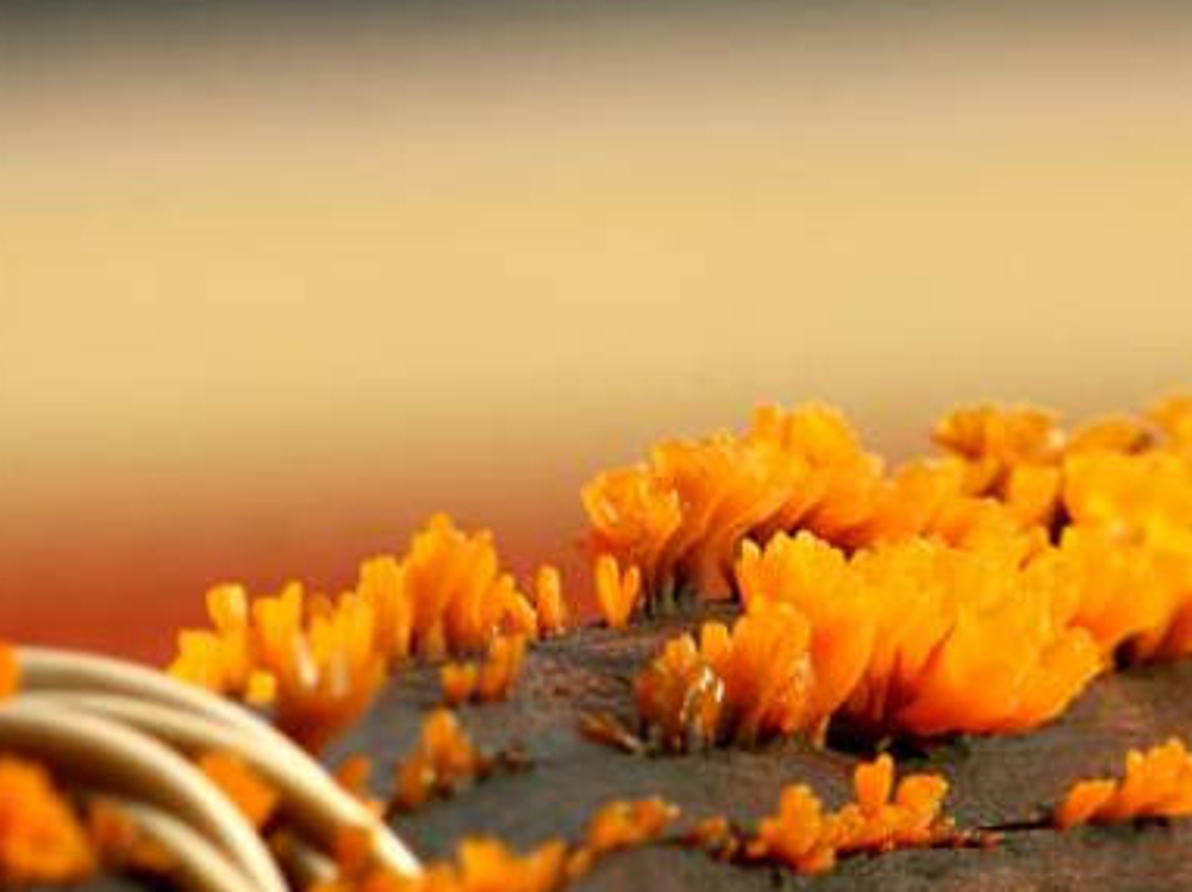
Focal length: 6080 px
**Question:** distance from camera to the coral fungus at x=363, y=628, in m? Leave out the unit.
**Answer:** 0.518

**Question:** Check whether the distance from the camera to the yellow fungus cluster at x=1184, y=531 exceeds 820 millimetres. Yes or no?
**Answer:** No.

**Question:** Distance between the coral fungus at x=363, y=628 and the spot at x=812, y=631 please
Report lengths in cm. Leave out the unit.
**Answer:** 5.6

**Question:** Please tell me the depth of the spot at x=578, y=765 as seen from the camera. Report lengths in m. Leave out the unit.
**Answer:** 0.539

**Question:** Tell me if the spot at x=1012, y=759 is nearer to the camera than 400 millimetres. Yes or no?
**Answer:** No.

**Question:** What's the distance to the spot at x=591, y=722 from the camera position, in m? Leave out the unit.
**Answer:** 0.543

